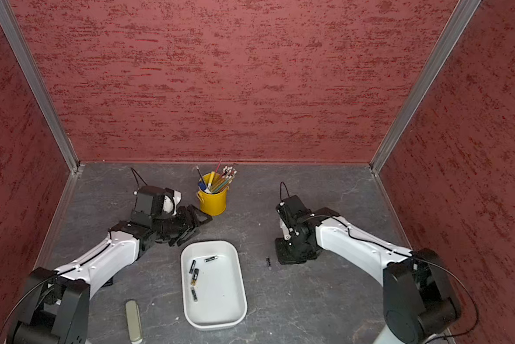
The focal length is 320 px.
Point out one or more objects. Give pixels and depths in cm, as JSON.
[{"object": "white oval storage tray", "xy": [211, 272], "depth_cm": 94.4}, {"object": "yellow pencil cup", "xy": [215, 203], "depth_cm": 104.2}, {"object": "beige oblong case", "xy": [136, 332], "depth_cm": 81.0}, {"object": "coloured pencils bundle", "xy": [219, 179], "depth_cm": 98.5}]
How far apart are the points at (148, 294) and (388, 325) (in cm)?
61.3
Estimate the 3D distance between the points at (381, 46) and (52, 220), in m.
1.198
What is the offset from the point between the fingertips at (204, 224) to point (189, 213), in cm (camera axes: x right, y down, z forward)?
-3.7, -3.6, -7.8
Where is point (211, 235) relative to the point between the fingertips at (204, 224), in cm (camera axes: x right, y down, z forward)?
1.7, 5.1, 16.6
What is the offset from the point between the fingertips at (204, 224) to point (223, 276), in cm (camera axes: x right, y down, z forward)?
5.3, 15.9, 5.8
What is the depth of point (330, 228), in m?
0.626
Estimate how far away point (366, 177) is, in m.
1.212
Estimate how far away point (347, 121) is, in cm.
112.4
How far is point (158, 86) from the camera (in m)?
1.010
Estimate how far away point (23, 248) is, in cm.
95.1
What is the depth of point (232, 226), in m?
1.057
